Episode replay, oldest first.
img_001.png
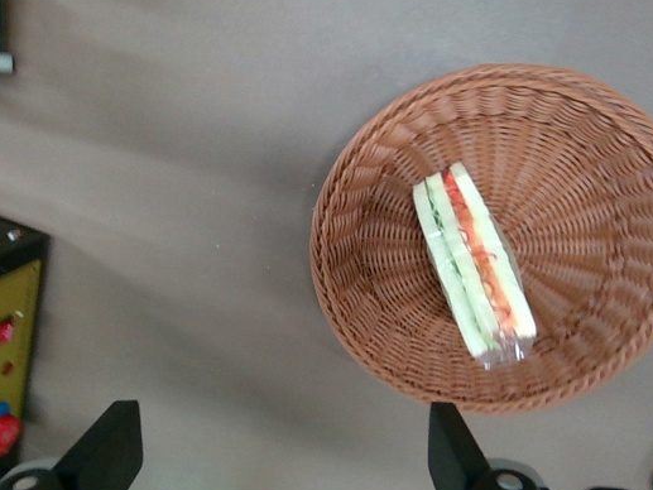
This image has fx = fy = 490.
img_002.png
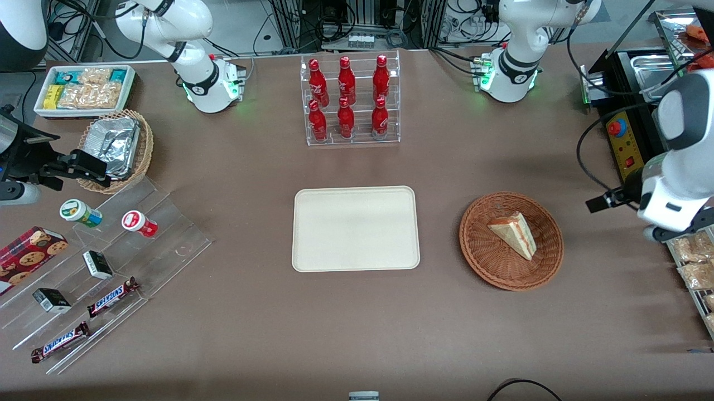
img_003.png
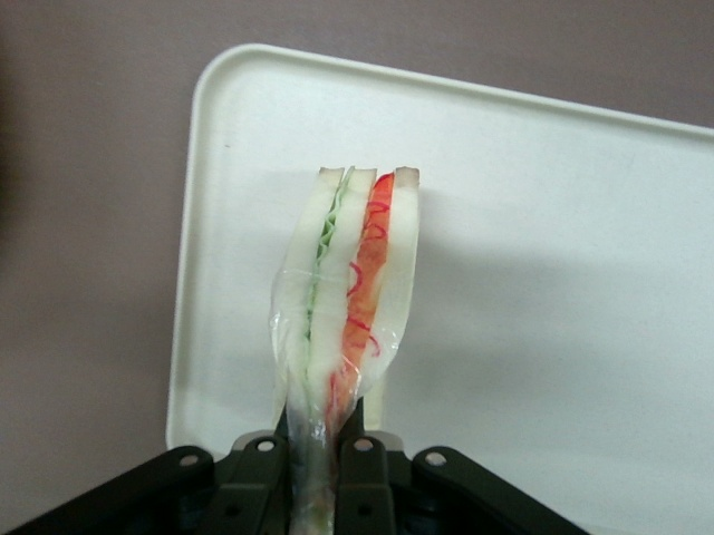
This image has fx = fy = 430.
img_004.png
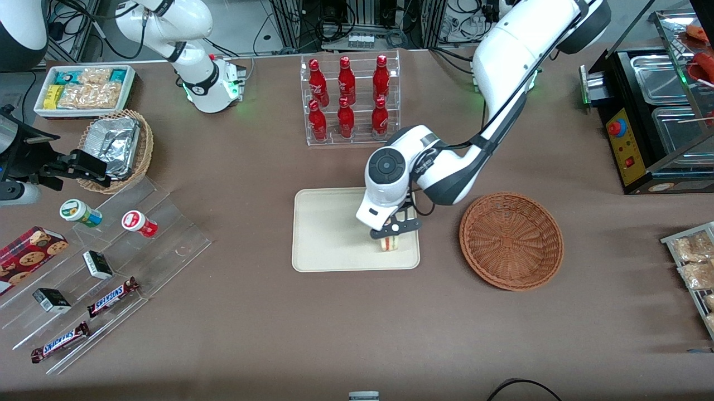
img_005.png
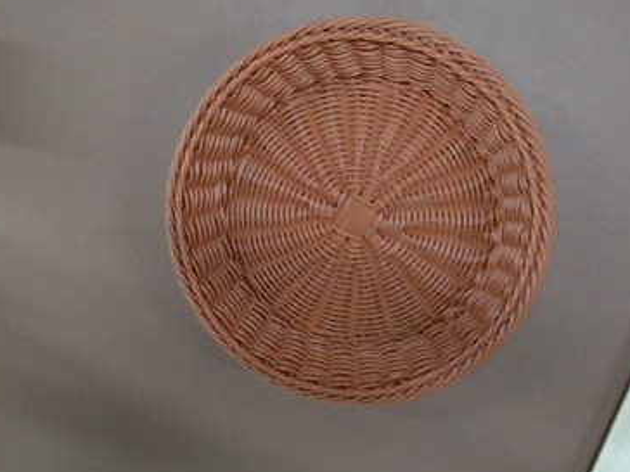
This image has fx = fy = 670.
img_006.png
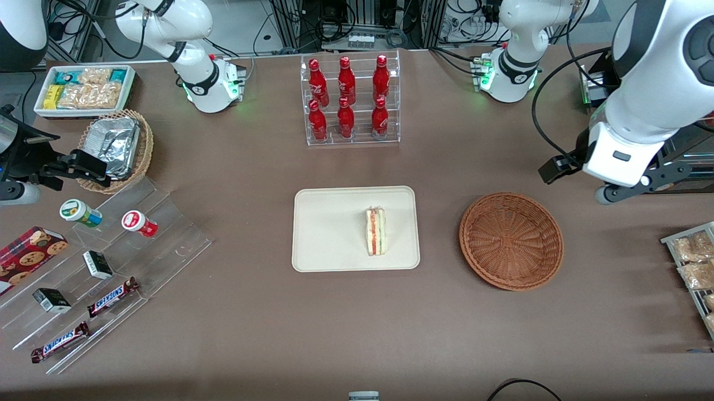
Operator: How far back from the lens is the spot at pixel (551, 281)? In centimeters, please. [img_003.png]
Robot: 24.8
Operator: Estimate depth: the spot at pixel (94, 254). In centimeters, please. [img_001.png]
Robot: 49.7
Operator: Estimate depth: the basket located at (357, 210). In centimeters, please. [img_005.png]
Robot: 55.1
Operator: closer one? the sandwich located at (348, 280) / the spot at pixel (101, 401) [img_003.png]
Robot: sandwich located at (348, 280)
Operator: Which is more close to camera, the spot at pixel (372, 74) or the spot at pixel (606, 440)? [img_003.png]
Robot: spot at pixel (372, 74)
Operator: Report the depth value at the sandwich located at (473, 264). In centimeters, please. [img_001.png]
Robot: 35.9
